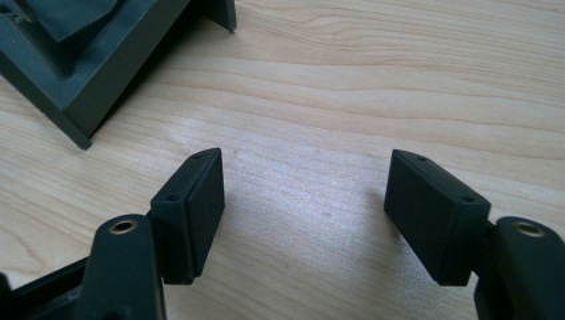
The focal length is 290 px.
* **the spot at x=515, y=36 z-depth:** 153 millimetres.
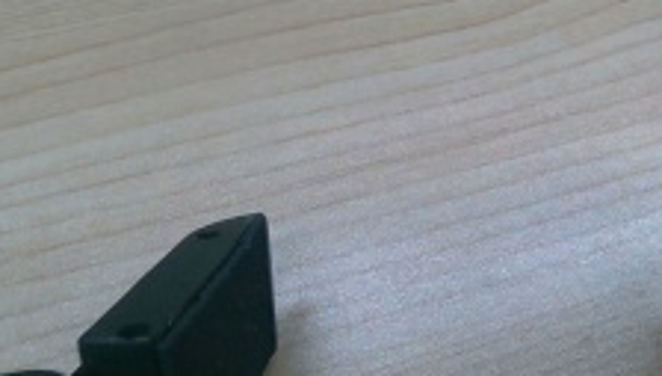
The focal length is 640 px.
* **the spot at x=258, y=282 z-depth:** 87 millimetres.
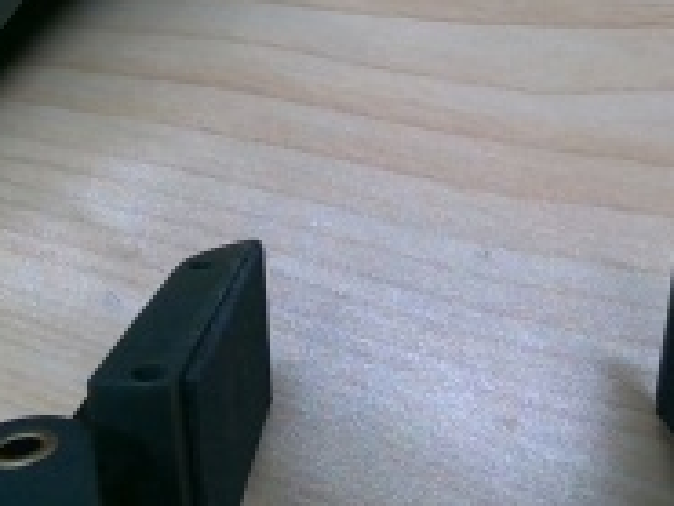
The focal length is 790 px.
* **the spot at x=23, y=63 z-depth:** 142 millimetres.
